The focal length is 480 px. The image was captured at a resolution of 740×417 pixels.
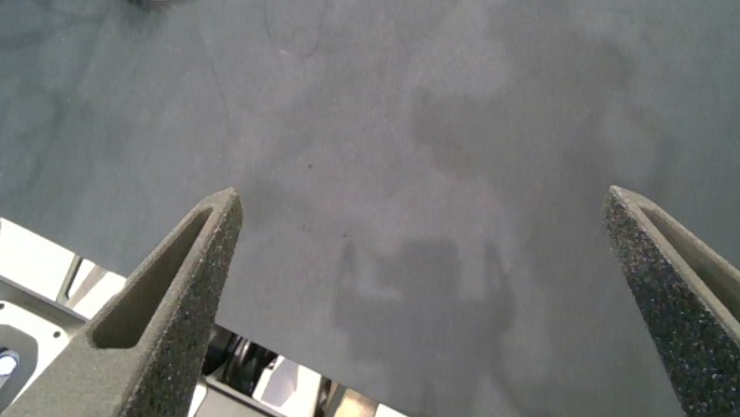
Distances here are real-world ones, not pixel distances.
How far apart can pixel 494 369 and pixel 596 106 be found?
203mm

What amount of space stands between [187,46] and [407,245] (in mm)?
229

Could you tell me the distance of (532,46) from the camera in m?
0.35

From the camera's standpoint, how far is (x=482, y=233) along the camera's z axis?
1.140 feet

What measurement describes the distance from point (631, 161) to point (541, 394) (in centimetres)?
17.9

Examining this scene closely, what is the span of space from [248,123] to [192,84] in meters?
0.05

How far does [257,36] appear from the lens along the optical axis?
37.1 centimetres

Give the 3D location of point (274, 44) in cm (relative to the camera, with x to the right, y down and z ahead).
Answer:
(-7.2, -12.4, 37.0)

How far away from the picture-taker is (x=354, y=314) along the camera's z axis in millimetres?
354

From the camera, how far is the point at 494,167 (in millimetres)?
349

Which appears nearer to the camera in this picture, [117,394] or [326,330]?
[117,394]

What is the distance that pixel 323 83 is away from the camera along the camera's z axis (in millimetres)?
364

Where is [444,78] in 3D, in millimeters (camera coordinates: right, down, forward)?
(55, -95, 355)

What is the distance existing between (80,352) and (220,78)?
328mm

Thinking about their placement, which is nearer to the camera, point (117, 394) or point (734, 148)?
point (117, 394)

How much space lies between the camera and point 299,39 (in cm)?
36.8

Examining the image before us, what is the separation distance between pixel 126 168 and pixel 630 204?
0.37 m

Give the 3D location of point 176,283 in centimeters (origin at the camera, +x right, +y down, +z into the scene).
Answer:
(-3.7, 1.4, 9.1)

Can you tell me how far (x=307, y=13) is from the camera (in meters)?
0.37

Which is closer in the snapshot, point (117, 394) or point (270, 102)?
point (117, 394)

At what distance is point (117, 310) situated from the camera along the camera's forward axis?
0.09 metres
